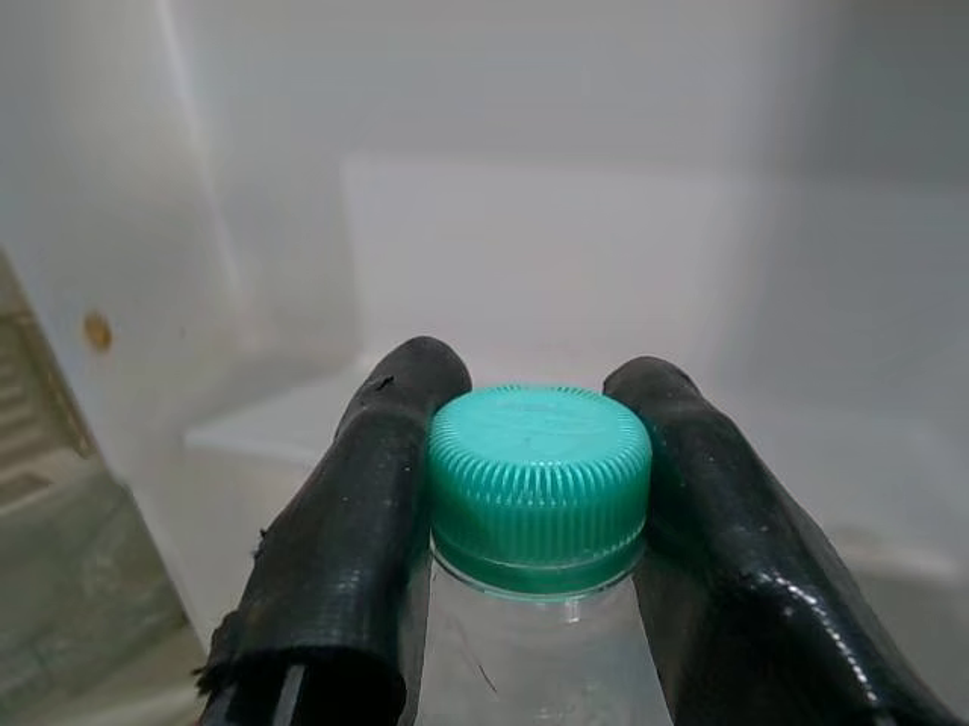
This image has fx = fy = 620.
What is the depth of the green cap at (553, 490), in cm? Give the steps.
Actual size ≈ 2.5 cm
Edges: (432, 490), (647, 490)
Size in the image = 647 − 432 = 215 px
Depth = focal length × actual size ÷ size in the image = 620 × 2.5 ÷ 215 = 7.2 cm
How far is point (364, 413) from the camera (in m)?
0.077
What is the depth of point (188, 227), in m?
0.256
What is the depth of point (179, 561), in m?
0.304
